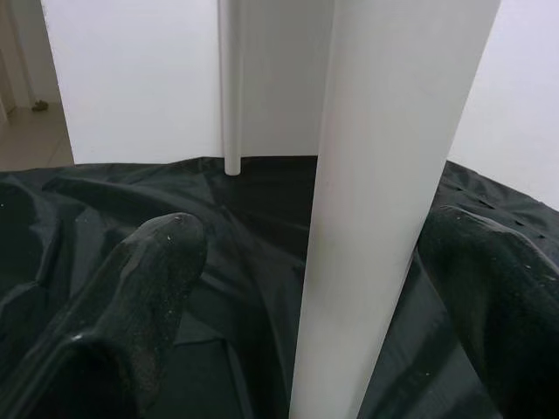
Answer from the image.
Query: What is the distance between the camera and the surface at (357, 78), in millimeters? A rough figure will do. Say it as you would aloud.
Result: seventy-nine millimetres
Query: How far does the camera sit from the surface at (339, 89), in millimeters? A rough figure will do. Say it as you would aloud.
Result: eighty-four millimetres
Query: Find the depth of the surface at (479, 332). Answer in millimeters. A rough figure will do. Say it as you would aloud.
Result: seventy-one millimetres
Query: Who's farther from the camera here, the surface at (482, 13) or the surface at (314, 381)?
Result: the surface at (314, 381)
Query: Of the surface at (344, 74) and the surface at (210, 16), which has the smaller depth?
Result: the surface at (344, 74)
